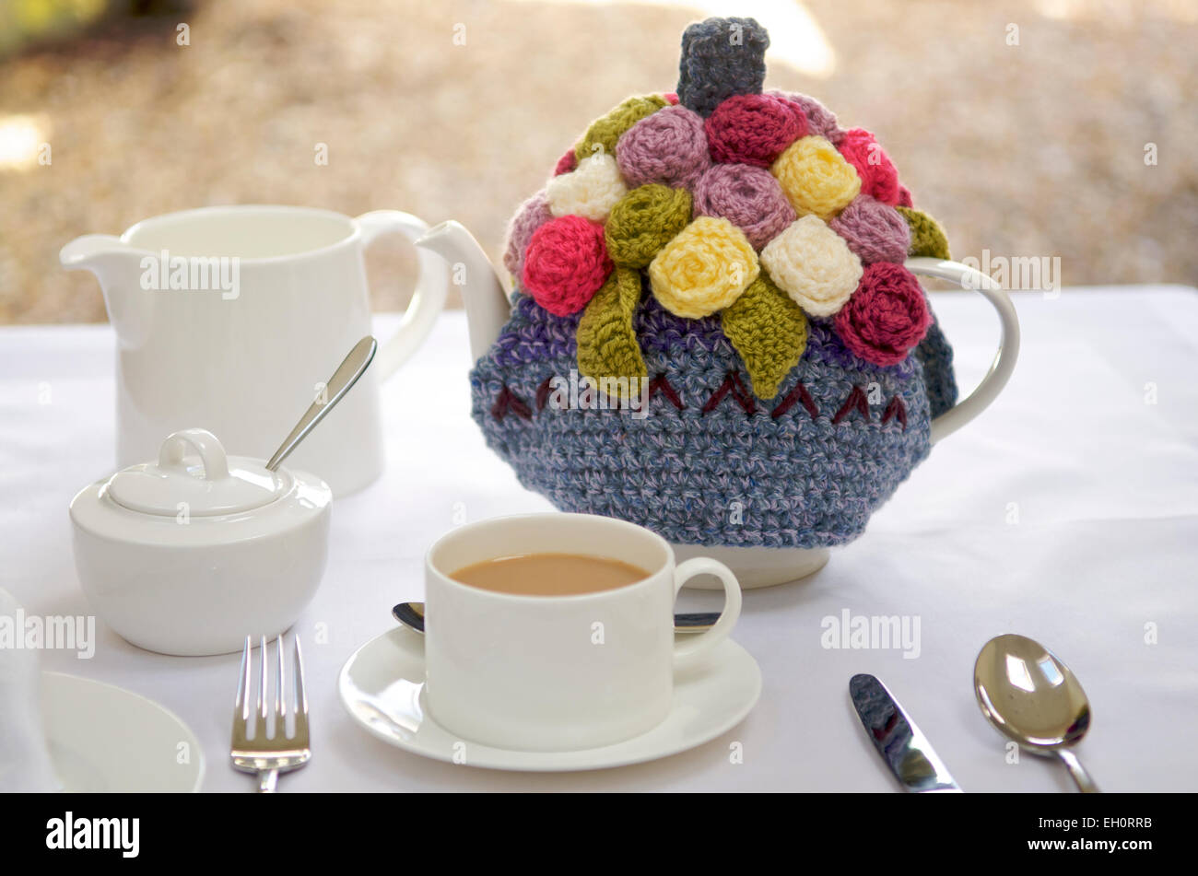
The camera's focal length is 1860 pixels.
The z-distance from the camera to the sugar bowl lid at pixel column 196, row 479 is 74.6 cm.
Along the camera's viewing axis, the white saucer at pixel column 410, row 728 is 67.6 cm out.
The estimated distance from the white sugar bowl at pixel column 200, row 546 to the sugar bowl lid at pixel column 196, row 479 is 3.5 cm.
